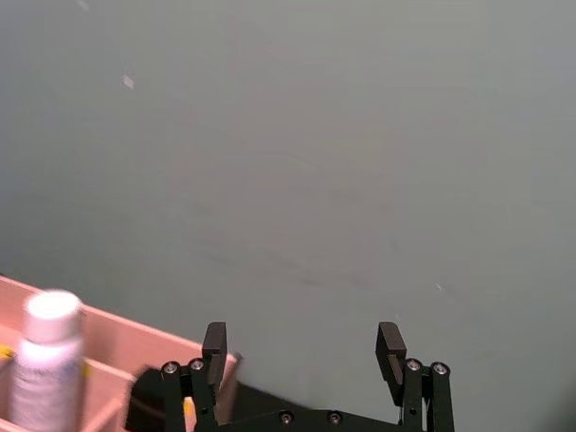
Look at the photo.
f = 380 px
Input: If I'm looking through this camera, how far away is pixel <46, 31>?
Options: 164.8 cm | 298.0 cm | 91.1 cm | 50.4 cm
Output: 50.4 cm
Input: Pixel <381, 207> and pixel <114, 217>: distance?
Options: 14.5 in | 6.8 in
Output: 14.5 in
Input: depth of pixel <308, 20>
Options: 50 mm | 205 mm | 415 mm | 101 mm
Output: 415 mm
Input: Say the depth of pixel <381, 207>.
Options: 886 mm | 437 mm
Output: 437 mm
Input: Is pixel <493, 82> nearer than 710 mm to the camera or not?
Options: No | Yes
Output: Yes
